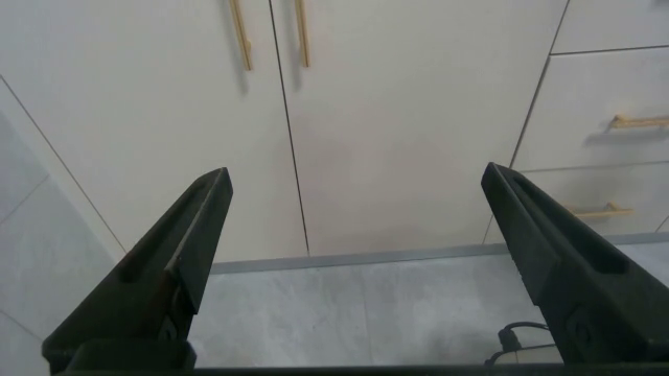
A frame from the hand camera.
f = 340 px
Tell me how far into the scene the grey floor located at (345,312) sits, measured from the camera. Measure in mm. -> 773 mm
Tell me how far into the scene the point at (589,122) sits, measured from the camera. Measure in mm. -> 582 mm
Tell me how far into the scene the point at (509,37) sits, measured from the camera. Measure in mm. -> 478 mm
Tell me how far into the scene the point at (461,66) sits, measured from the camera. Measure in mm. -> 501 mm
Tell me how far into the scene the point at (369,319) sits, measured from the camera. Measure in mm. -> 762 mm
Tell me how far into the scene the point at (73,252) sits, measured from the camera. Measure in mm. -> 610 mm
